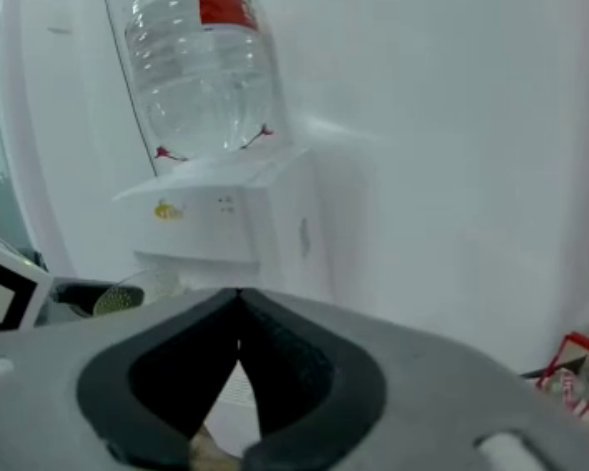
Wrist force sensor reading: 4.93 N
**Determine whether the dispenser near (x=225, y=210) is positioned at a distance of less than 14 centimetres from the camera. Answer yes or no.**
no

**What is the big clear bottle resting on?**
It is resting on top of a white water dispenser.

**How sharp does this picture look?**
Somewhat soft and slightly blurry.

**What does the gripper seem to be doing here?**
It is facing a water dispenser with its jaws together at the tips, but the exact task isn't clear.

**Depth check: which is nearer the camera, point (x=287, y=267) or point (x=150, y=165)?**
point (x=287, y=267)

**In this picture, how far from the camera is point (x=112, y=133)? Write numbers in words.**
sixty-three centimetres

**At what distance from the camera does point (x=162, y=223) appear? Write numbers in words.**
thirty-four centimetres

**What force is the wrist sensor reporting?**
The wrist force sensor is reporting 4.93 N.

